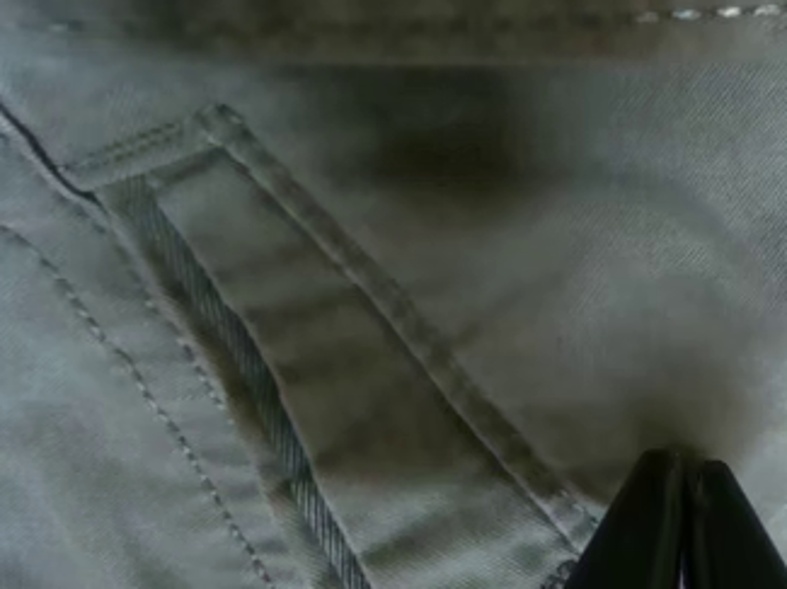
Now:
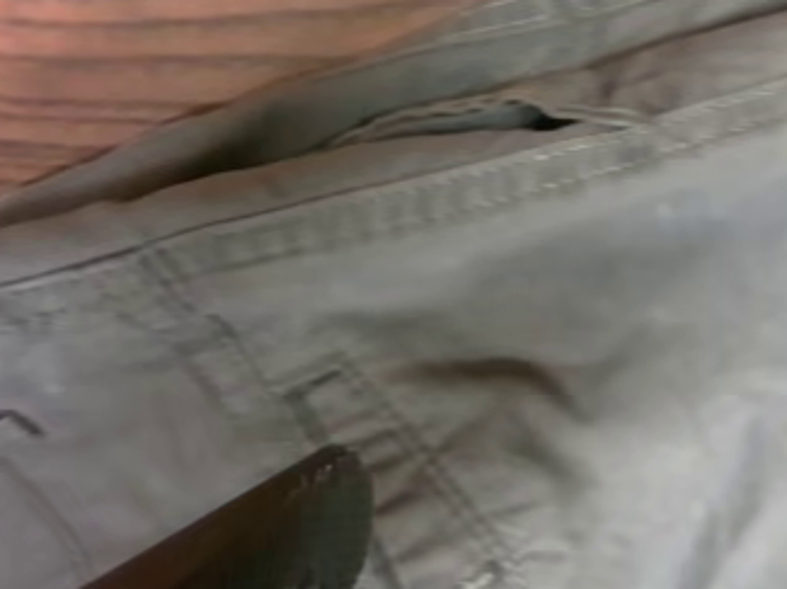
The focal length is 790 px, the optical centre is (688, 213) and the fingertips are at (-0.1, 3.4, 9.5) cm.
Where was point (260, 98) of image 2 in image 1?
out of view
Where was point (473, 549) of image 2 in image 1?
[534, 542]
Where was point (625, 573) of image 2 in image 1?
out of view
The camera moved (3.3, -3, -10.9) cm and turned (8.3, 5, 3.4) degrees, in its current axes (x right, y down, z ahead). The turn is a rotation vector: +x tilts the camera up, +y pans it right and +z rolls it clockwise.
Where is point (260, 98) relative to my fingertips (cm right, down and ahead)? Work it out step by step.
In image 1: out of view, so can't triangulate
Depth ~ 20.1 cm
Right of the camera = (x - centre x) * depth / focal length = (260 - 688) * 20.1 / 790 = -10.9 cm
Down from the camera = (y - centre y) * depth / focal length = (98 - 213) * 20.1 / 790 = -2.9 cm
Offset = (right, down, depth) - fingertips = (-10.9, -2.9, 20.1) - (-0.1, 3.4, 9.5) = (-10.8, -6.3, 10.6) cm
Would closing now pinch that exact spot? no
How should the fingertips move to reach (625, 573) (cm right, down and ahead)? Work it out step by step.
In image 1: out of view, so can't triangulate
Depth ~ 22.8 cm
Right of the camera = (x - centre x) * depth / focal length = (625 - 688) * 22.8 / 790 = -1.8 cm
Down from the camera = (y - centre y) * depth / focal length = (573 - 213) * 22.8 / 790 = 10.4 cm
Offset = (right, down, depth) - fingertips = (-1.8, 10.4, 22.8) - (-0.1, 3.4, 9.5) = (-1.7, 7.0, 13.3) cm
Would closing now pinch that exact spot? no
